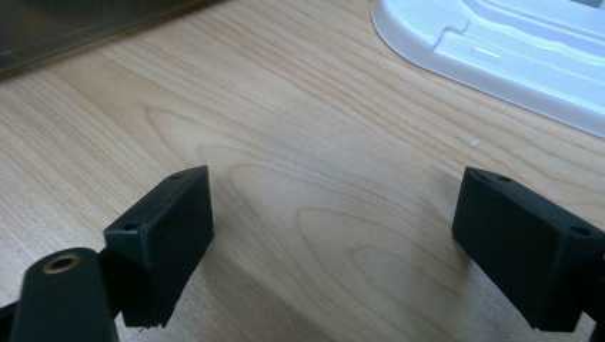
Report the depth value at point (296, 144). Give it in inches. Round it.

About 5 in.

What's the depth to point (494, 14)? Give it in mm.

Looks like 136 mm.

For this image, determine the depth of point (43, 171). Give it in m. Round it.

It's about 0.11 m away.

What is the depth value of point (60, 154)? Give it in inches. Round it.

Depth: 5 in.

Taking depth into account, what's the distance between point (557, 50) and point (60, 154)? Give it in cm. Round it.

My estimate is 20 cm.

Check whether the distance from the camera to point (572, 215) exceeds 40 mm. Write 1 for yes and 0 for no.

1

